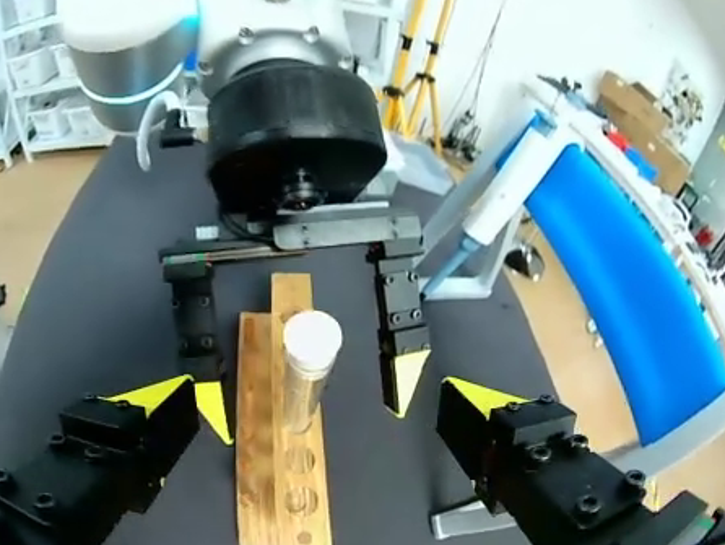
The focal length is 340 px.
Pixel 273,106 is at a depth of 3.7 in.
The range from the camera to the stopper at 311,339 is 4.9 in.
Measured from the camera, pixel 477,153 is 100.5 in away.
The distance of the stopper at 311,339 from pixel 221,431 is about 3.1 in.
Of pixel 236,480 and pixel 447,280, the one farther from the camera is pixel 447,280.
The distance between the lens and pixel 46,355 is 9.9 in.
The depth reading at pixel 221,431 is 5.8 in.
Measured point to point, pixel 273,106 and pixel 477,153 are 109.9 in apart.
